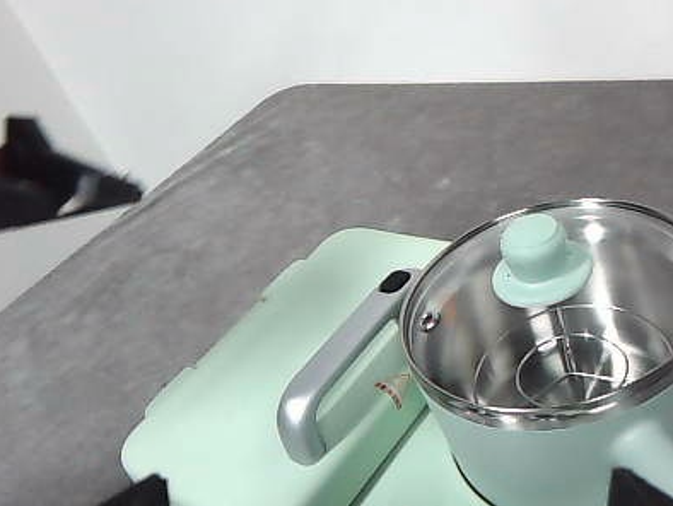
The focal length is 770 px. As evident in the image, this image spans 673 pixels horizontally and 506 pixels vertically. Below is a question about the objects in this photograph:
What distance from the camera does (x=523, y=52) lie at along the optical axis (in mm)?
878

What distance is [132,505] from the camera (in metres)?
0.108

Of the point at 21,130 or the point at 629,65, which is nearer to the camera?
the point at 21,130

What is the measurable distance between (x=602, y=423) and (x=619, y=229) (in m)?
0.123

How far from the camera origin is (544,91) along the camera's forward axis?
86.2 centimetres

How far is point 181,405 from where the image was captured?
51.3 centimetres

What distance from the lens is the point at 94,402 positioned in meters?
0.710

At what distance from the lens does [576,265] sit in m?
0.357

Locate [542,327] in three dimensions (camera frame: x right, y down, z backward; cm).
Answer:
(11.0, 4.0, -40.5)

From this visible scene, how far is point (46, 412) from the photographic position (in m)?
0.725

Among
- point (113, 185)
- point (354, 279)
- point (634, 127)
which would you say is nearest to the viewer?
point (113, 185)

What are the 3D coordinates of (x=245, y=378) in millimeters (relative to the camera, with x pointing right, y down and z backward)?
(-60, 83, -510)

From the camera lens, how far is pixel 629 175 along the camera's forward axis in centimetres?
68.1

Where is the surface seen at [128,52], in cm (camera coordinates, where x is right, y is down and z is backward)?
(-34.4, -33.3, -134.9)

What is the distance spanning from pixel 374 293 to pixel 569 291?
145mm

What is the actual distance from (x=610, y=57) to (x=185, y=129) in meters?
0.807

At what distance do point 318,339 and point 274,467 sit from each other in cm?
10.3

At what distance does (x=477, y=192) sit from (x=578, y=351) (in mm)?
377

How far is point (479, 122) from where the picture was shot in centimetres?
86.4

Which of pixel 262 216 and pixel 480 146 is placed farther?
pixel 262 216

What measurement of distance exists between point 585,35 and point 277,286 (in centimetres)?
45.8

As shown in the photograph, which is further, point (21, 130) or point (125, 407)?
point (125, 407)

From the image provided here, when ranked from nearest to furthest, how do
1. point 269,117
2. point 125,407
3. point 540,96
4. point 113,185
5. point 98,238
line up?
point 113,185 → point 125,407 → point 540,96 → point 98,238 → point 269,117
